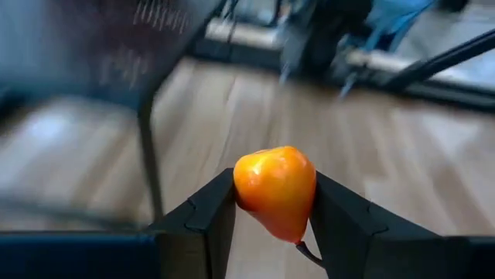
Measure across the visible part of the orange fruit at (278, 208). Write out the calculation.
Physical span ≈ 2.3 cm
Edges: (247, 211), (312, 206)
Span in the image = √((312 − 247)² + (211 − 206)²) = 65 px
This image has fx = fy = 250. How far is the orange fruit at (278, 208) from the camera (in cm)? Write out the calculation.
Depth = focal length × physical span ÷ span in the image = 250 × 2.3 ÷ 65 = 8.8 cm
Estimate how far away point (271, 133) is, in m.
0.324
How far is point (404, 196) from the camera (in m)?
0.278
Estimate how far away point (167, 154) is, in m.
0.275
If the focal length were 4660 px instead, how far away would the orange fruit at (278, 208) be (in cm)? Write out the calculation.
Depth = focal length × physical span ÷ span in the image = 4660 × 2.3 ÷ 65 = 164.9 cm
